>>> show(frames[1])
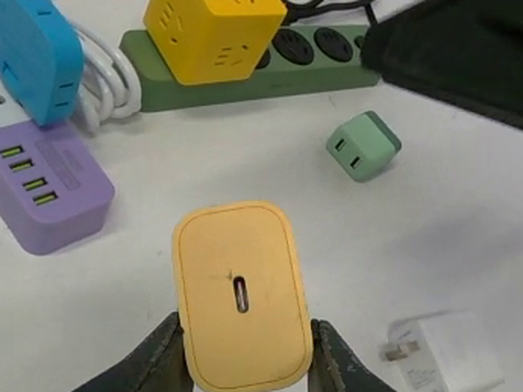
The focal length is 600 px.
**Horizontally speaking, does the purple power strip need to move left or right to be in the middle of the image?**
right

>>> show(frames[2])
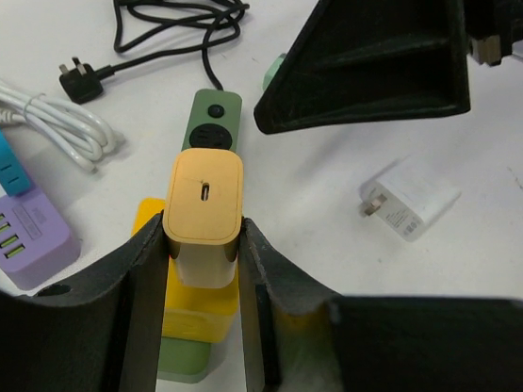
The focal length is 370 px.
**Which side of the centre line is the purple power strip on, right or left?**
left

